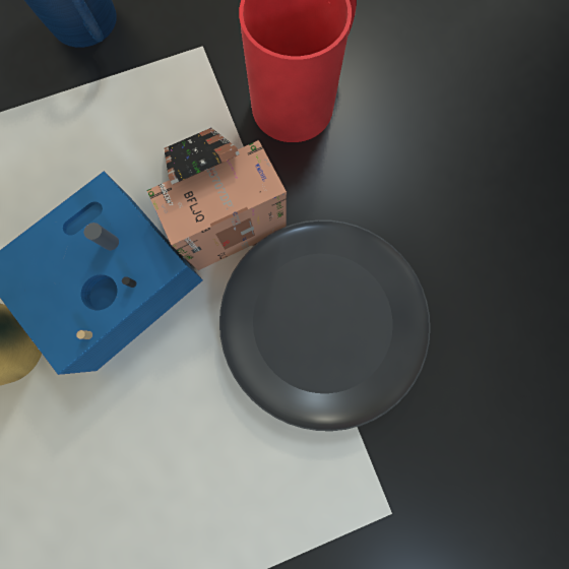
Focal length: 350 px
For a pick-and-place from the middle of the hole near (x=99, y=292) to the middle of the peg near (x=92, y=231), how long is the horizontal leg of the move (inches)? 1.6
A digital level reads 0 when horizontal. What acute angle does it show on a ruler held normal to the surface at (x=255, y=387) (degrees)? 58
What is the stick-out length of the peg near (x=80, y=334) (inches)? 0.4
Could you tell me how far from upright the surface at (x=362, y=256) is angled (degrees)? 67
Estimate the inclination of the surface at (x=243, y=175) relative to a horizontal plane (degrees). 0
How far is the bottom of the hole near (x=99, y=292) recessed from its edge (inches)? 0.5
